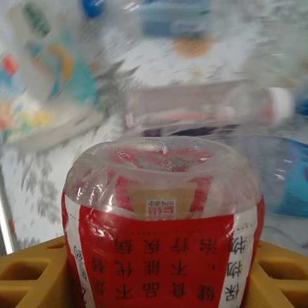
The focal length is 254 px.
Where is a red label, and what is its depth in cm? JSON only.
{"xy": [161, 231], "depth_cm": 5.7}
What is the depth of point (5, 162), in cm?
27.8
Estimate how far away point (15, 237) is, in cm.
26.2
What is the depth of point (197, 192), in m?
0.061
